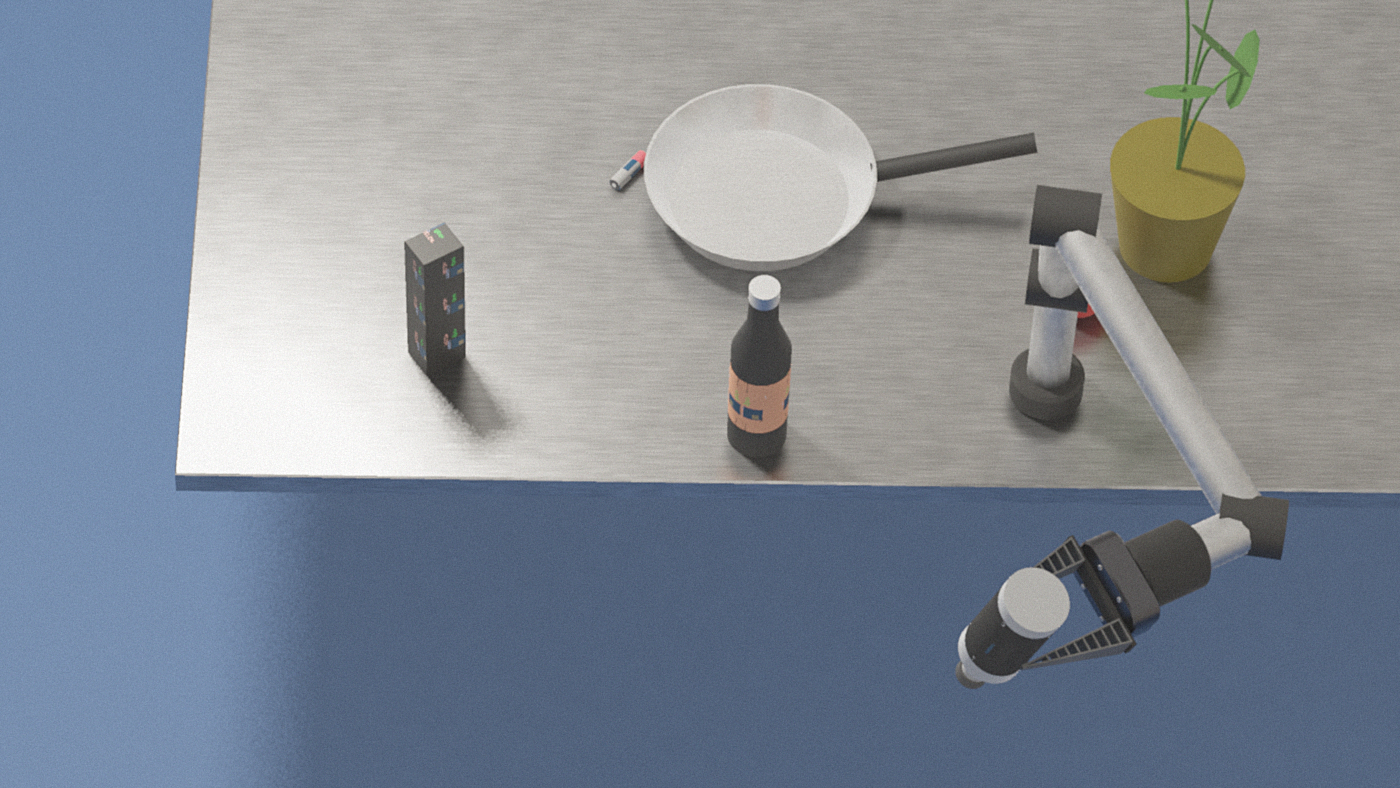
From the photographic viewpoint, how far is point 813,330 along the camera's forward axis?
17.155 feet

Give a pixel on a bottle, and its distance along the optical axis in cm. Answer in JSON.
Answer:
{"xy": [759, 375], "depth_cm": 502.3}

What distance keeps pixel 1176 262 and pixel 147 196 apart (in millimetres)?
1578

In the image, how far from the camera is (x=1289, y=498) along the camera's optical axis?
5.13m

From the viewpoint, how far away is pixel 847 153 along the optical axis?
210.55 inches

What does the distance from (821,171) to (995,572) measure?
79.9 centimetres

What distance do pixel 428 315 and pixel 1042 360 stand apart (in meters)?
0.61

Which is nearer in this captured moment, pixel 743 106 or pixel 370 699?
pixel 743 106

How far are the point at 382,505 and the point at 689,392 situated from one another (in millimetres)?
932

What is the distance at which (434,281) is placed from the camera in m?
5.07

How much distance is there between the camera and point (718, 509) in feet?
19.79

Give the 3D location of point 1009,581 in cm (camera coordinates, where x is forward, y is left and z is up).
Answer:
(451.4, -27.1, -16.4)

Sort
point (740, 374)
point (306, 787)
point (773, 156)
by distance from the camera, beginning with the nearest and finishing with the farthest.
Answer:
point (740, 374), point (773, 156), point (306, 787)

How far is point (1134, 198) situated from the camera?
5.18m

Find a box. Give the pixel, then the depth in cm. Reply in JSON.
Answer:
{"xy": [435, 298], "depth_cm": 509.2}

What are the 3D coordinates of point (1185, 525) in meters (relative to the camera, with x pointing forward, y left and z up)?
(4.660, -0.440, -0.119)

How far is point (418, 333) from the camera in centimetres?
514.3

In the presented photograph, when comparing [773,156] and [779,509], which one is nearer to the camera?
[773,156]

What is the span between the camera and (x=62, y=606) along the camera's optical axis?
5923mm
